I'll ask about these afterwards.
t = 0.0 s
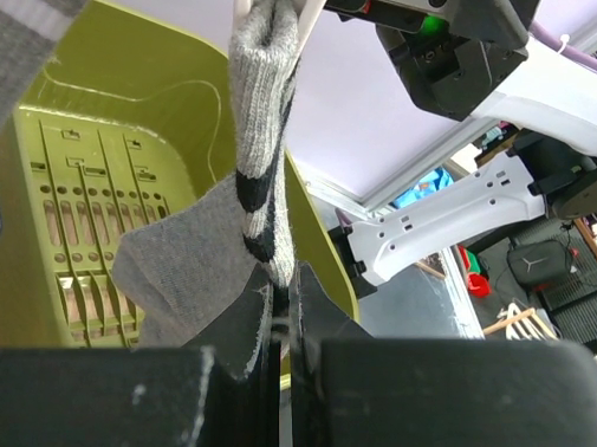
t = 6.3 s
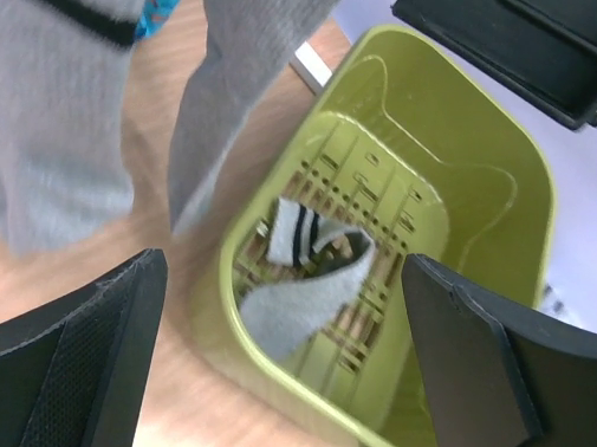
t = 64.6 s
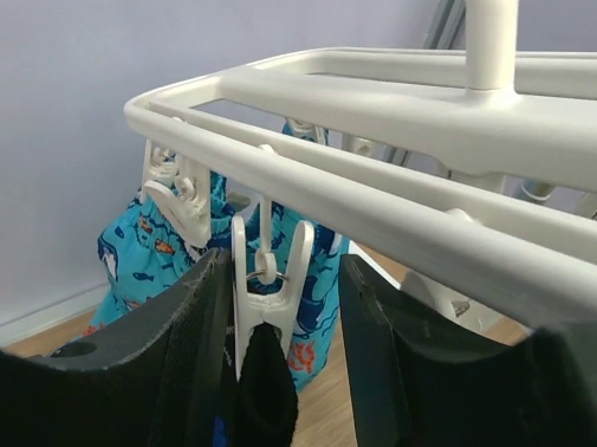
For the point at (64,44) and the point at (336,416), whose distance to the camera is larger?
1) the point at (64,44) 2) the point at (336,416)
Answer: 2
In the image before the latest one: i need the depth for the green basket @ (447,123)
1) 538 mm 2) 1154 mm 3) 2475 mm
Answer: 1
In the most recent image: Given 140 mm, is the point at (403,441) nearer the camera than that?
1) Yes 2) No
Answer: 1
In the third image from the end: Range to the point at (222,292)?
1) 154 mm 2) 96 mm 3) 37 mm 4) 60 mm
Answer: 1
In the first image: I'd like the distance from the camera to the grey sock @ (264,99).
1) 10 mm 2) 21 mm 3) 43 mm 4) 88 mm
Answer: 4
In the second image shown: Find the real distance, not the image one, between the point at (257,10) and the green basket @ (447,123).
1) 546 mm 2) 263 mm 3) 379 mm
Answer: 3
